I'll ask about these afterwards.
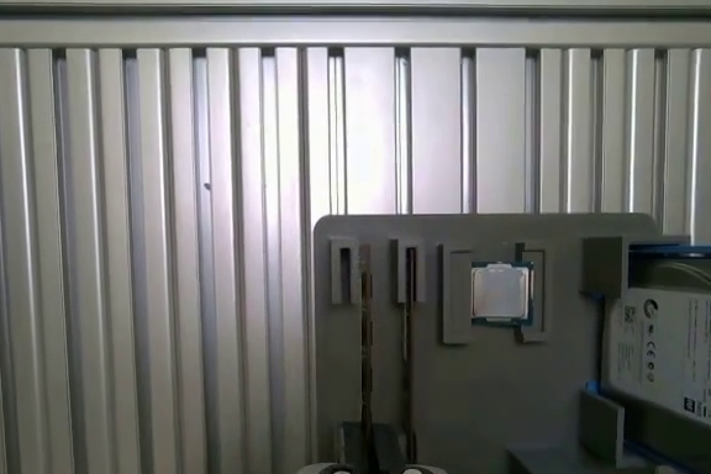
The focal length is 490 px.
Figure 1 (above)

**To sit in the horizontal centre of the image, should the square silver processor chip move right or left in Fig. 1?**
left

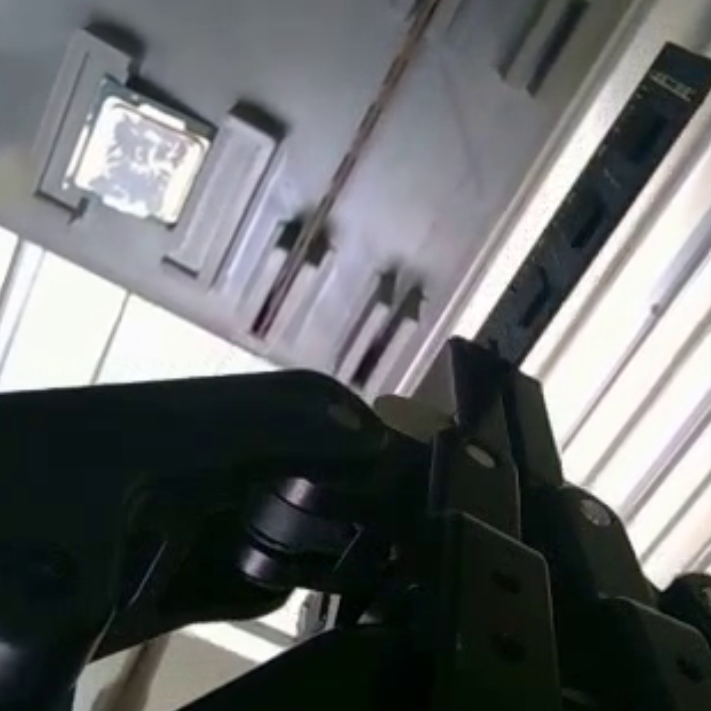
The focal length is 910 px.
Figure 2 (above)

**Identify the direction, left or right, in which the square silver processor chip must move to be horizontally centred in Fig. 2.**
right

